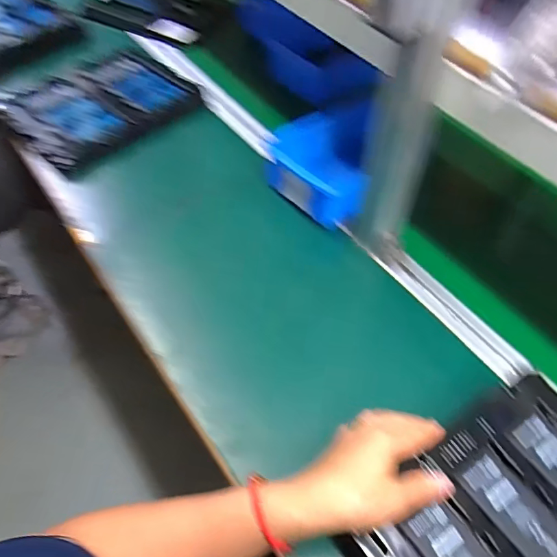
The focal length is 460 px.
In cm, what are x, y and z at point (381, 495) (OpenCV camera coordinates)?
(7.4, 15.8, 30.6)

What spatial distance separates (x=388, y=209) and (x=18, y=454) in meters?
1.382

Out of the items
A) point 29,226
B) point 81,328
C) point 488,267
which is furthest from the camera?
point 81,328

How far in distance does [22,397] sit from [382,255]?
4.191 feet

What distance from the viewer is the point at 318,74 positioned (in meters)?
0.816

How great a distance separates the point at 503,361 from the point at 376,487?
25.4cm

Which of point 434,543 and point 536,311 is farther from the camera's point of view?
point 536,311

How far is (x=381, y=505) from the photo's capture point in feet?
0.996

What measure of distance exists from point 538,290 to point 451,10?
52.5 centimetres

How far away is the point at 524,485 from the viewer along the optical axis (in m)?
0.349

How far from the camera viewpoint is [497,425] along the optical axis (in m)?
0.381

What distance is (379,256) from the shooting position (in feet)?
1.923

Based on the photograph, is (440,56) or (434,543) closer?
(434,543)

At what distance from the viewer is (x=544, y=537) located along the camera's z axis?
32.2 centimetres

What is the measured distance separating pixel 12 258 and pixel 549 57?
52.24 inches

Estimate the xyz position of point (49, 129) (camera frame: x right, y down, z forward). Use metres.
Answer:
(-0.343, -0.209, 0.725)

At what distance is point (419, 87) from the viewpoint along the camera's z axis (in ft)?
1.545

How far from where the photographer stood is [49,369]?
1397 millimetres

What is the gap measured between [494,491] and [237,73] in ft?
2.930

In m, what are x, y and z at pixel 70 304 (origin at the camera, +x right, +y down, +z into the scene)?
(-0.611, 0.091, 1.326)

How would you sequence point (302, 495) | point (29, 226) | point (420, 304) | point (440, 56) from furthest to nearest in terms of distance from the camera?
point (29, 226)
point (420, 304)
point (440, 56)
point (302, 495)

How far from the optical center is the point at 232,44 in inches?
40.02
